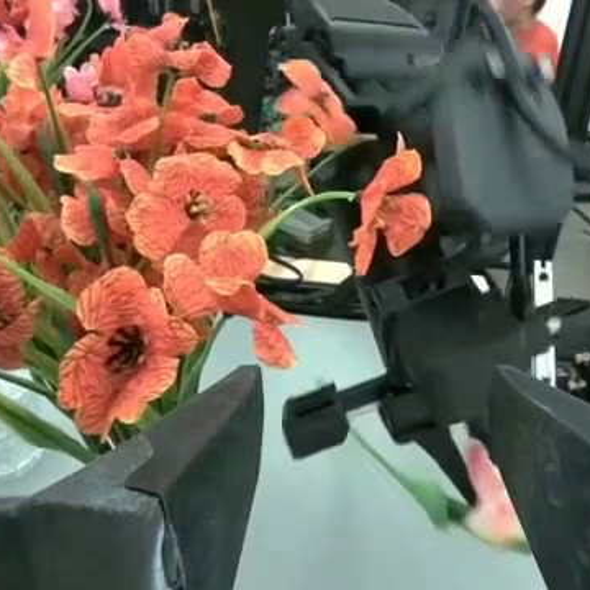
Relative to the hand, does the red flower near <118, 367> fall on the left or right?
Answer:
Left, as far as I can tell.
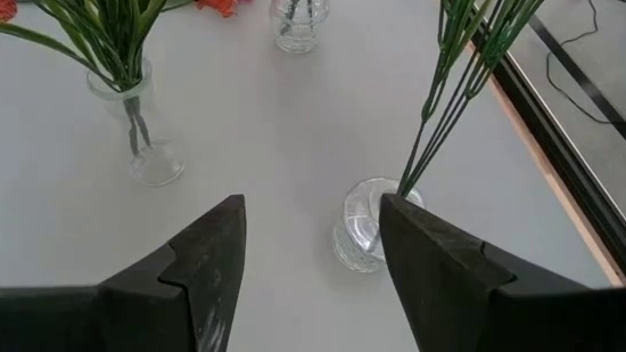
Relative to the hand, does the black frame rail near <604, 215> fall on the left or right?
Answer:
Right, as far as I can tell.
